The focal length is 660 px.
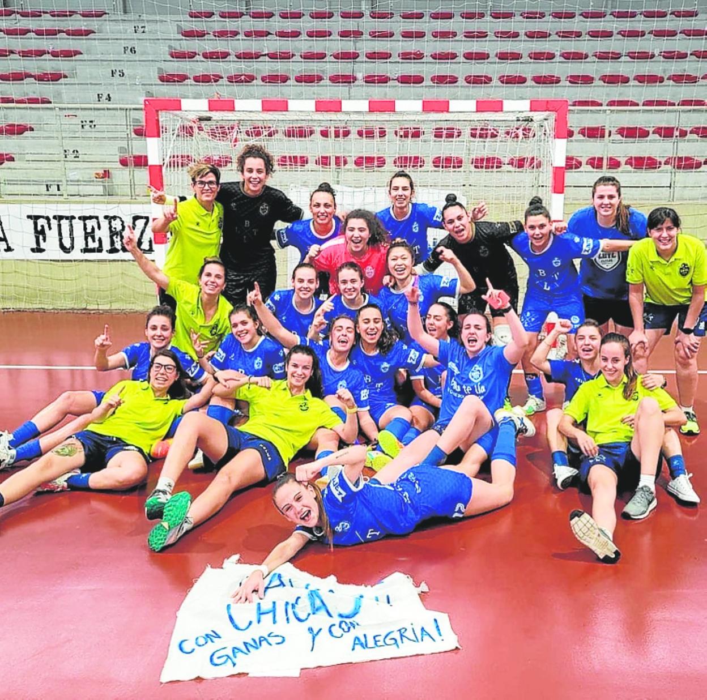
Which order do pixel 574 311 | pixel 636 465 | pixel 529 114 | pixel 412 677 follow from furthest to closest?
pixel 529 114
pixel 574 311
pixel 636 465
pixel 412 677

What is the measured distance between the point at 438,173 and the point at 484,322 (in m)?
5.14

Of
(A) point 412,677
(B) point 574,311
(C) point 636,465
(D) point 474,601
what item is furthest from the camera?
(B) point 574,311

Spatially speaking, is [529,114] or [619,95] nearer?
[529,114]

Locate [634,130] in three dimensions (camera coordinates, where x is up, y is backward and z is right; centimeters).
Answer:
(320, -967, 409)

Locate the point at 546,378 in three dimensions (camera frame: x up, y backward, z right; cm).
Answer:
(-18, -426, 124)

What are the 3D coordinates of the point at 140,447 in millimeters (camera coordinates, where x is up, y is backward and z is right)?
(-540, -3672, -1176)

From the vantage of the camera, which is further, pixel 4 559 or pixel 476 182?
pixel 476 182

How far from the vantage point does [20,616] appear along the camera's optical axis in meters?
2.51

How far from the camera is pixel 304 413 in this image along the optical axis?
3.73m

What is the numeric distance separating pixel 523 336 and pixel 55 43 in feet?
38.1

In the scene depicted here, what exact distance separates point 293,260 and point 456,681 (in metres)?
5.97

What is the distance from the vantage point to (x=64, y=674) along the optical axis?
2.18 meters

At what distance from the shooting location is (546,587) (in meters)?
2.68

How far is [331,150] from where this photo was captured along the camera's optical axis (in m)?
8.00

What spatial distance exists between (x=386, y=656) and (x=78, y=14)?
1306 cm

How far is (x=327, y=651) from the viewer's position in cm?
228

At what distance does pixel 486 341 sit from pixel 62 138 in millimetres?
6805

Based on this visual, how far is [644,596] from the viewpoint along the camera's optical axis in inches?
103

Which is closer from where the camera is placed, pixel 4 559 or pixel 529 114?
pixel 4 559

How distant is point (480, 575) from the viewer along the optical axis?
110 inches

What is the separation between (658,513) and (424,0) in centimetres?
1121

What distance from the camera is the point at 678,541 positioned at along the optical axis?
304cm
